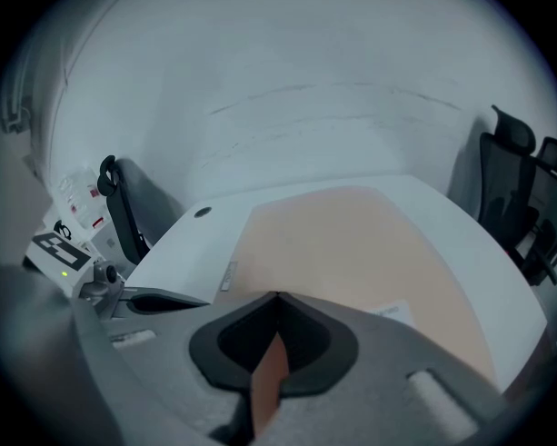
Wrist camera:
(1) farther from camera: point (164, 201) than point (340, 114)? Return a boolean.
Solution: true
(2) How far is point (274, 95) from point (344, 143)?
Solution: 270 mm
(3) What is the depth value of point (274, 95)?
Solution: 326 mm
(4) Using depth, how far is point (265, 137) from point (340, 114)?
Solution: 250 mm
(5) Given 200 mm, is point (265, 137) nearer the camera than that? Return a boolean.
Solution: false
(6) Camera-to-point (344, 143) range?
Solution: 391 mm
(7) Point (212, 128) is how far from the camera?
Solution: 390 mm
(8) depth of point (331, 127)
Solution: 367 mm
